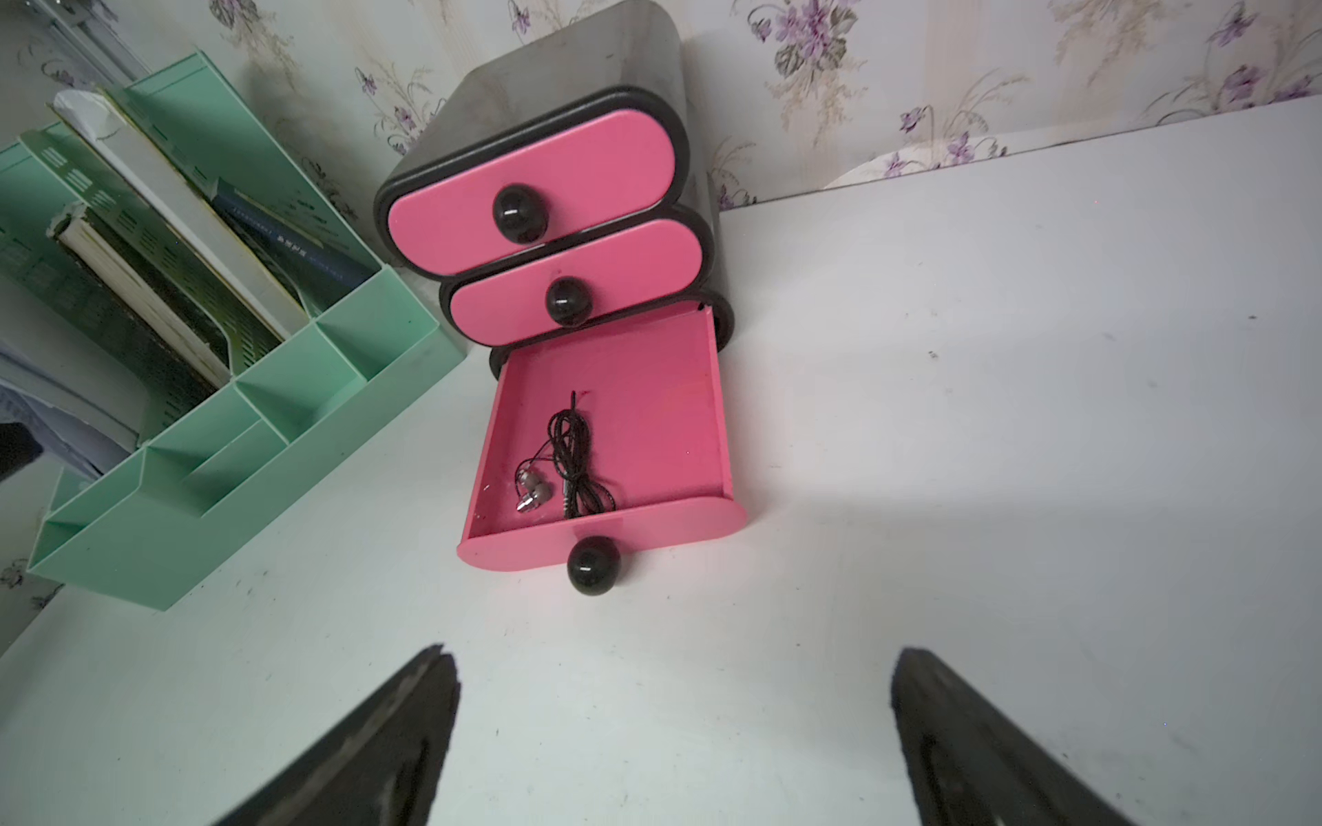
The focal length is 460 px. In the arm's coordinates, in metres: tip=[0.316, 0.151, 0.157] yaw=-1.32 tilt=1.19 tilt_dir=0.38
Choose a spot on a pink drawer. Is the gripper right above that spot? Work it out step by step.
Pink drawer: pixel (644, 262)
Spot straight below the gripper: (775, 763)
Error right in the picture ≈ -0.034 m
Error up in the picture ≈ 0.240 m
Picture right, in the arm's axes = (cos(yaw), sin(yaw)) = (cos(-1.32), sin(-1.32)) = (0.248, -0.969)
Picture up, in the arm's axes = (-sin(yaw), cos(yaw)) = (0.969, 0.248)
Move = error right × picture right + error up × picture up = -0.034 × (0.248, -0.969) + 0.240 × (0.969, 0.248) = (0.224, 0.092) m
Target = tip + move = (0.316, 0.151) + (0.224, 0.092) = (0.540, 0.243) m
Length of the move = √(0.224² + 0.092²) = 0.242 m
Lined up (within 0.02 m)? 0.242 ≥ 0.02, so no
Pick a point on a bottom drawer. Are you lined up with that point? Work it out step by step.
Bottom drawer: pixel (640, 371)
Spot straight below the gripper: (775, 763)
Error right in the picture ≈ -0.068 m
Error up in the picture ≈ 0.236 m
Picture right, in the arm's axes = (cos(yaw), sin(yaw)) = (cos(-1.32), sin(-1.32)) = (0.248, -0.969)
Picture up, in the arm's axes = (-sin(yaw), cos(yaw)) = (0.969, 0.248)
Move = error right × picture right + error up × picture up = -0.068 × (0.248, -0.969) + 0.236 × (0.969, 0.248) = (0.212, 0.124) m
Target = tip + move = (0.316, 0.151) + (0.212, 0.124) = (0.528, 0.275) m
Length of the move = √(0.212² + 0.124²) = 0.246 m
Lined up (within 0.02 m)? 0.246 ≥ 0.02, so no
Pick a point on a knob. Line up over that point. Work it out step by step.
Knob: pixel (520, 208)
Spot straight below the gripper: (775, 763)
Error right in the picture ≈ -0.084 m
Error up in the picture ≈ 0.221 m
Picture right, in the arm's axes = (cos(yaw), sin(yaw)) = (cos(-1.32), sin(-1.32)) = (0.248, -0.969)
Picture up, in the arm's axes = (-sin(yaw), cos(yaw)) = (0.969, 0.248)
Move = error right × picture right + error up × picture up = -0.084 × (0.248, -0.969) + 0.221 × (0.969, 0.248) = (0.193, 0.136) m
Target = tip + move = (0.316, 0.151) + (0.193, 0.136) = (0.509, 0.287) m
Length of the move = √(0.193² + 0.136²) = 0.236 m
Lined up before moving (within 0.02 m)? 0.236 ≥ 0.02, so no
